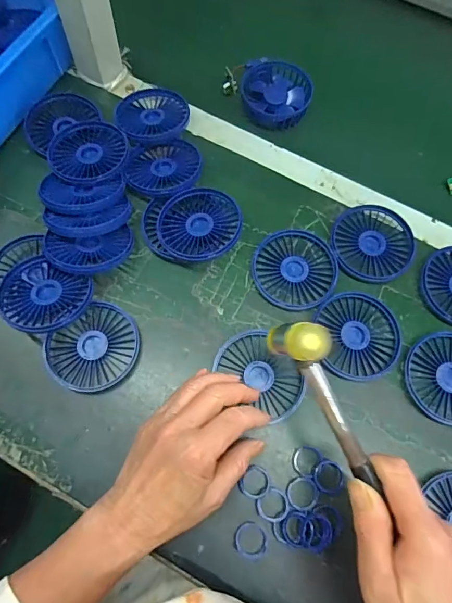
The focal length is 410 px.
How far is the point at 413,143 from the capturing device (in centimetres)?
88.1

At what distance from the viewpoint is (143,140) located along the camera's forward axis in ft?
1.539

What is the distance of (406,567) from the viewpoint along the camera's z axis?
0.825ft

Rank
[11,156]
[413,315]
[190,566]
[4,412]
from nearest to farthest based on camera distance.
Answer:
[190,566], [4,412], [413,315], [11,156]

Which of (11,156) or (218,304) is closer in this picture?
(218,304)

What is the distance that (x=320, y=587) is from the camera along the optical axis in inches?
13.91

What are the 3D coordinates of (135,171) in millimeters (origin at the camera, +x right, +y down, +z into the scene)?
(-100, -144, 456)

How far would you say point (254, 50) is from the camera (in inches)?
34.36

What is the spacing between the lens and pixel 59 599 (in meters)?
0.276

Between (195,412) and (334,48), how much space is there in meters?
0.828

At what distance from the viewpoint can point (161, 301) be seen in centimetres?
42.2

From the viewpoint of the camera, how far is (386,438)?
0.385 metres

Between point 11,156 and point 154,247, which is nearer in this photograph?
point 154,247

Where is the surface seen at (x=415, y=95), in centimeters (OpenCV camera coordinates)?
(38.4, -41.9, 83.2)

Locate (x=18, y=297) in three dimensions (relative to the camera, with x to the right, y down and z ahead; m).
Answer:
(-0.202, -0.004, 0.399)

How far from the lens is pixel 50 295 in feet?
1.305

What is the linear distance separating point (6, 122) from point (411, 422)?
0.536 meters

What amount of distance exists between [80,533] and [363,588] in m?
0.197

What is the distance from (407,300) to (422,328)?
33 mm

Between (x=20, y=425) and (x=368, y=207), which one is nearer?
(x=20, y=425)

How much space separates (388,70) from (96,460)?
883 mm

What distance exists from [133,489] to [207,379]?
3.93 inches

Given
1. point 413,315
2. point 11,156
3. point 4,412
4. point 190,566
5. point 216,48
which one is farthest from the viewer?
point 216,48
